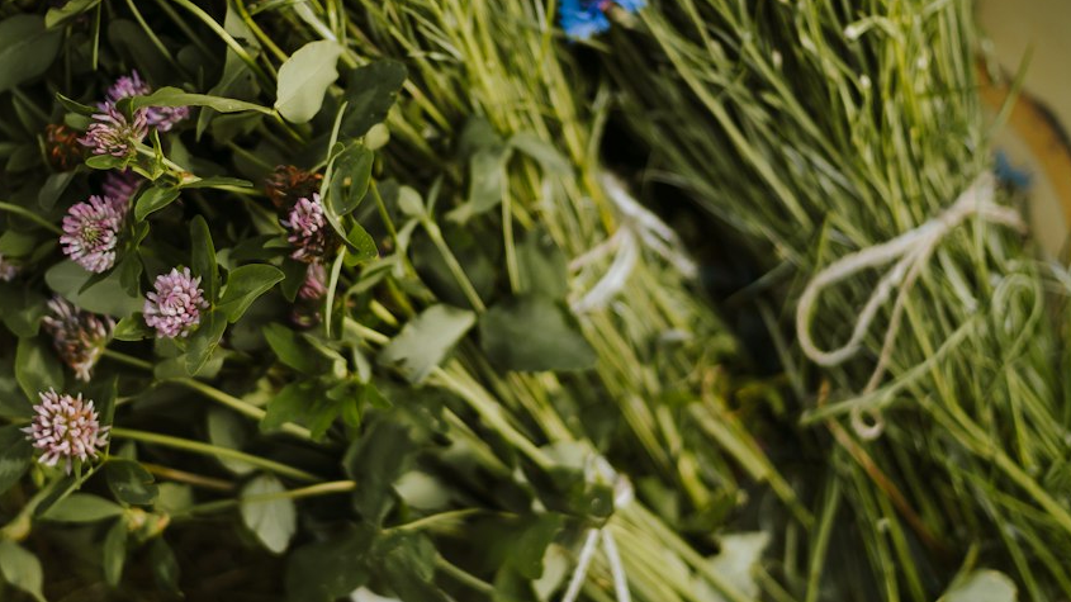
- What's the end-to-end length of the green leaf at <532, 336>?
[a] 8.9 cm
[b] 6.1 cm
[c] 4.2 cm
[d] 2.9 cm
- [c] 4.2 cm
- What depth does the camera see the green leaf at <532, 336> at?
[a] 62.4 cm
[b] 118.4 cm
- [a] 62.4 cm
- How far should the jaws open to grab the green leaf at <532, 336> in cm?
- 2.6 cm
